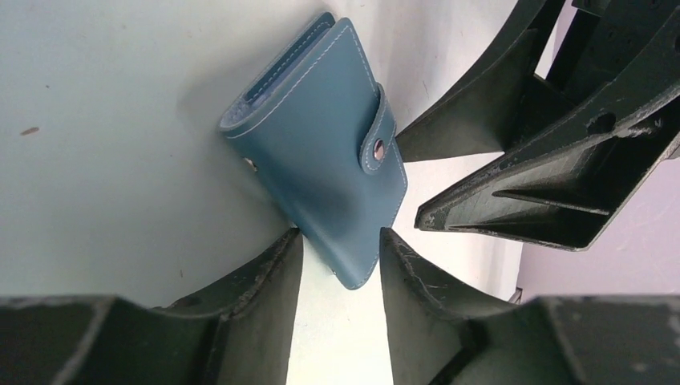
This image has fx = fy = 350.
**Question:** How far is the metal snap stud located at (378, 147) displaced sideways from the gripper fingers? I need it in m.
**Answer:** Right by 0.019 m.

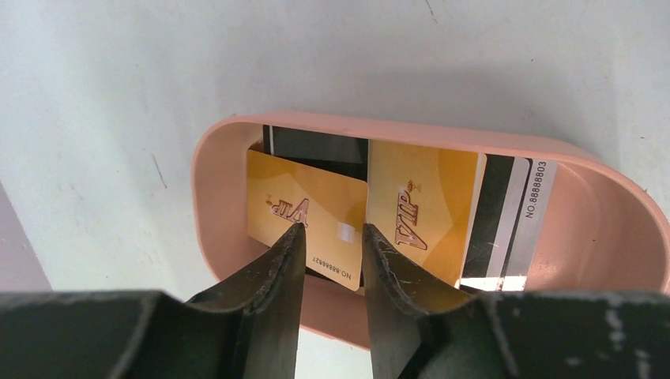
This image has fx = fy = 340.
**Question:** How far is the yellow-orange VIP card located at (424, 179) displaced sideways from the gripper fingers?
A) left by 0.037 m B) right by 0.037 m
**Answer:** B

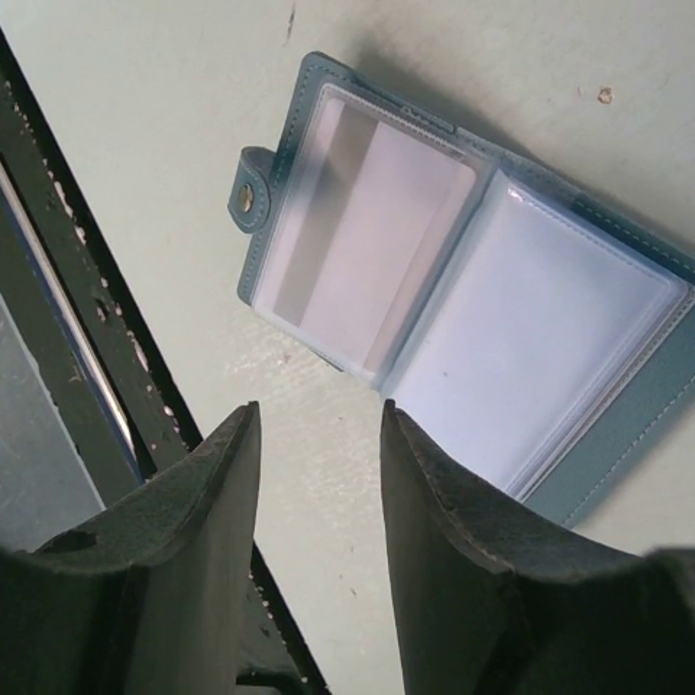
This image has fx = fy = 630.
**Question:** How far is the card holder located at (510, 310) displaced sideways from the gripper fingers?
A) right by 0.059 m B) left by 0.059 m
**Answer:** A

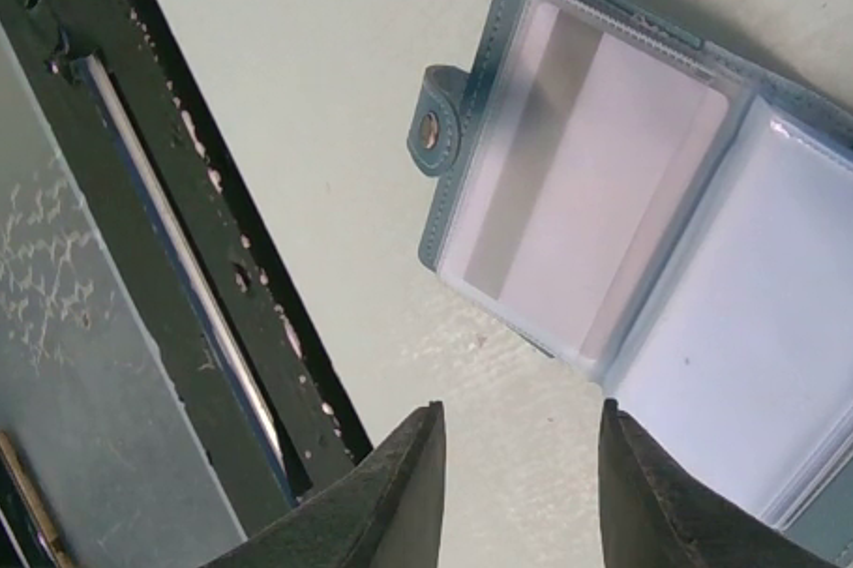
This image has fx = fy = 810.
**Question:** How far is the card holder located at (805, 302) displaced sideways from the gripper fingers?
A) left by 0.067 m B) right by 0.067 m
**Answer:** B

